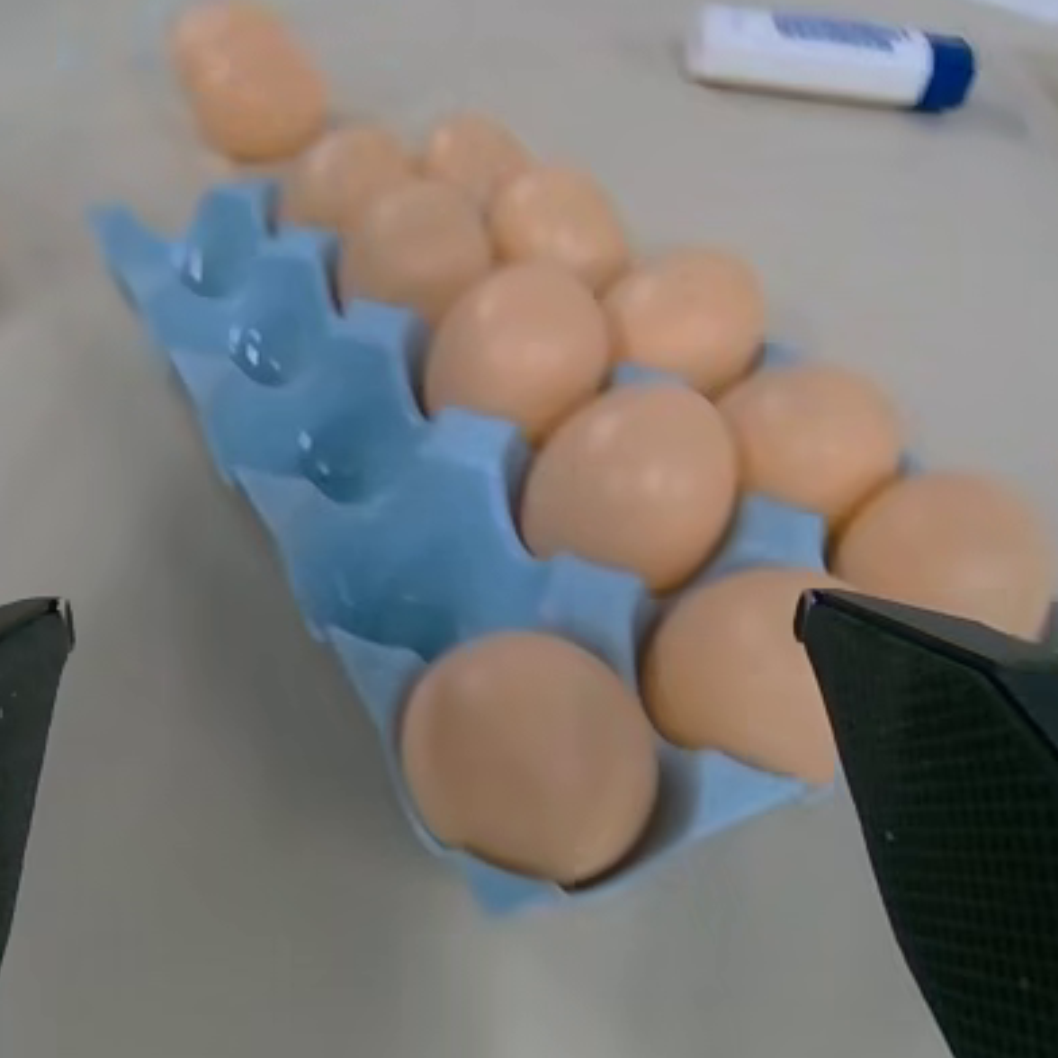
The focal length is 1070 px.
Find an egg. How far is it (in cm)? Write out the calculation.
Pixel: (530, 773)
Opposite edges: (409, 703), (654, 802)
Apparent size = sqrt((654 - 409)^2 + (802 - 703)^2) = 264 px
Real size: about 4.4 cm
Distance = focal length * real size / apparent size = 1070 * 4.4 / 264 = 17.8 cm
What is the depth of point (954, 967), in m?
0.076
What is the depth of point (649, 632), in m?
0.207
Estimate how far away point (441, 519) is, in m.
0.229
